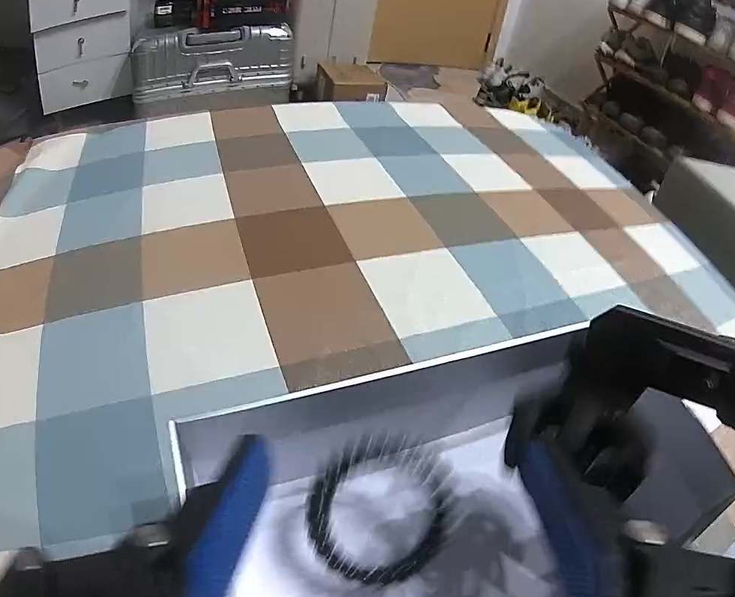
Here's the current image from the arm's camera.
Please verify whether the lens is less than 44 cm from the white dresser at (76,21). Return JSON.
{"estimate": false}
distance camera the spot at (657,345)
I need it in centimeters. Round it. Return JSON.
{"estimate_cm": 10}
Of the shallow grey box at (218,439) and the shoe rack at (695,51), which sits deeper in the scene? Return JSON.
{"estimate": "shoe rack"}
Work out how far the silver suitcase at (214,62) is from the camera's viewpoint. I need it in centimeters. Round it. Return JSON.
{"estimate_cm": 113}
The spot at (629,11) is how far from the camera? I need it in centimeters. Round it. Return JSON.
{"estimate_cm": 115}
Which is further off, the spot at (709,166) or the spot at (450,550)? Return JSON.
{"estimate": "spot at (709,166)"}
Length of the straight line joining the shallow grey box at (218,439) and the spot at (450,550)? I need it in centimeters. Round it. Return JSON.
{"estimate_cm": 10}
